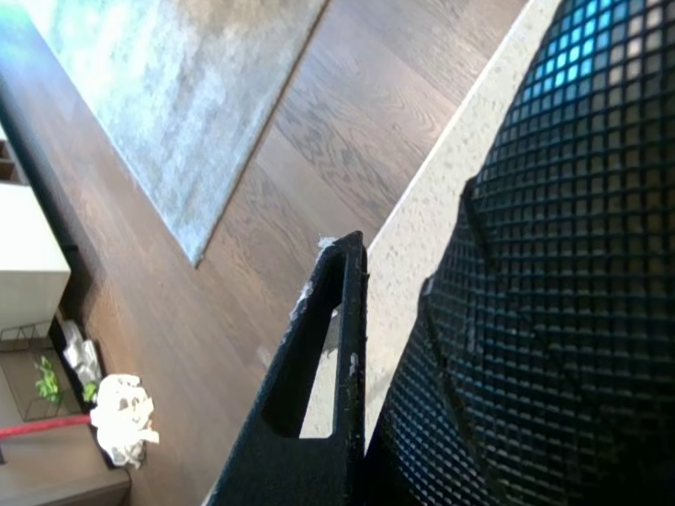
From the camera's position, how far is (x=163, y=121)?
7.560ft

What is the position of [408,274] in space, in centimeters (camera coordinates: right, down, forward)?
(5.1, 1.5, 41.8)

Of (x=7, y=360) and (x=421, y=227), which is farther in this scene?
(x=7, y=360)

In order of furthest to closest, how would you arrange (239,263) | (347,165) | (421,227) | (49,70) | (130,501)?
(49,70), (130,501), (239,263), (347,165), (421,227)

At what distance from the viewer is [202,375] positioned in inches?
83.28

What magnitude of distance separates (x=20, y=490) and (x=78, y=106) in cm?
165.2

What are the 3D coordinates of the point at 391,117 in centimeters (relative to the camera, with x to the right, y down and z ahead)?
(14.3, -35.0, 154.1)

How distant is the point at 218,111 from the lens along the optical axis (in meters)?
2.070

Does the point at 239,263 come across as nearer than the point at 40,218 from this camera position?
Yes

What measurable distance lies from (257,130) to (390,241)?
156.2cm

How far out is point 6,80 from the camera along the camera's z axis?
346.2cm

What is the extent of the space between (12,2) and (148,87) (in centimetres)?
161.4

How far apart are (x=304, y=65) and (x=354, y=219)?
1.662 feet

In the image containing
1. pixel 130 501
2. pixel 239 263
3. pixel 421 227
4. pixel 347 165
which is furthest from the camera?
pixel 130 501

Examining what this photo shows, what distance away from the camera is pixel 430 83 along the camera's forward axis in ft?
4.800

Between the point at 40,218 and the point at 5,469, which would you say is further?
the point at 40,218

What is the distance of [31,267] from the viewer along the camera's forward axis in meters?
2.550

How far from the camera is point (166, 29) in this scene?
2303mm

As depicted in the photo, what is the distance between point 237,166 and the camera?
198.4cm

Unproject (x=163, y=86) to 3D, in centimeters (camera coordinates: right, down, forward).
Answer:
(-65.1, -62.5, 231.8)

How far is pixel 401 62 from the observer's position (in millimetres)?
1525

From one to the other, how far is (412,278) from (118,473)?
245.7 cm

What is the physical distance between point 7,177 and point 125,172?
33.69 inches
